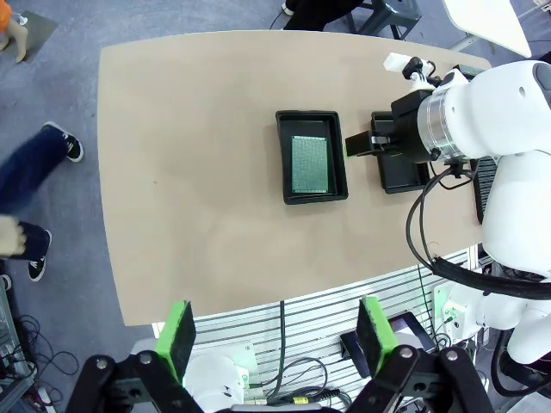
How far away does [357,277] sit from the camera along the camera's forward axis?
665 mm

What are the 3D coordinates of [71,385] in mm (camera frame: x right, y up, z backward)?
(-1125, -963, -1237)

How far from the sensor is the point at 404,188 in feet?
2.177

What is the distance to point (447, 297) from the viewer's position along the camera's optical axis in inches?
34.51

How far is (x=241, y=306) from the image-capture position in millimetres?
603

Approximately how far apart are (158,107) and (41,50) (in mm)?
1438

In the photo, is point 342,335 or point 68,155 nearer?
point 342,335

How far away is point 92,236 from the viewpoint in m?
1.306

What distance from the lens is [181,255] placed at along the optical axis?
57.8 centimetres

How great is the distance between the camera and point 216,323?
2.344 feet

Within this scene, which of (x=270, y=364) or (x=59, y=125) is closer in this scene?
(x=270, y=364)

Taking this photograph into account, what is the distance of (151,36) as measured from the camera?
1375 millimetres

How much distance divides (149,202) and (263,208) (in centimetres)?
22.7

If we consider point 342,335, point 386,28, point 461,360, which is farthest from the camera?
point 386,28

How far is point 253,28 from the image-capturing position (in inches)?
59.74

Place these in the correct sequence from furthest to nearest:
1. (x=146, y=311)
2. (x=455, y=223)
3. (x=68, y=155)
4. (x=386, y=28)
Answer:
(x=386, y=28) > (x=68, y=155) > (x=455, y=223) > (x=146, y=311)

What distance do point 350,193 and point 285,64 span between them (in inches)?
12.64

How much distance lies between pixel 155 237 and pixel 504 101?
58.3cm

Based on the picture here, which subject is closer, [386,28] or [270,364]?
[270,364]

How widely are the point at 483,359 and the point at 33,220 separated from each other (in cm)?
321.7

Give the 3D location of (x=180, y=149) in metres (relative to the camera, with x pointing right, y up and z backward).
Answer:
(-0.189, 0.119, -0.582)

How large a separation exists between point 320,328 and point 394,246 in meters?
0.298

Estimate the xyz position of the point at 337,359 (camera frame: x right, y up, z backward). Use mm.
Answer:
(172, -424, -799)
